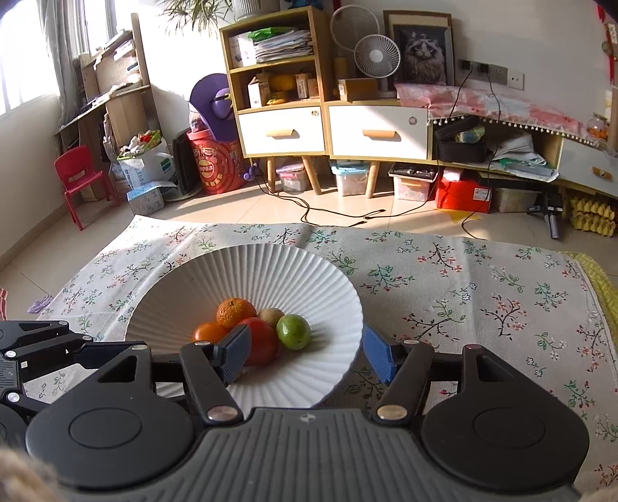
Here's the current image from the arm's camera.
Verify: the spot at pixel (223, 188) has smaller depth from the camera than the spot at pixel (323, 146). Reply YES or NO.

NO

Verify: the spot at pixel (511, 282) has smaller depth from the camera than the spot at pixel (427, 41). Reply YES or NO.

YES

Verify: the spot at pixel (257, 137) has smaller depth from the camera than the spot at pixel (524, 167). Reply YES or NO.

NO

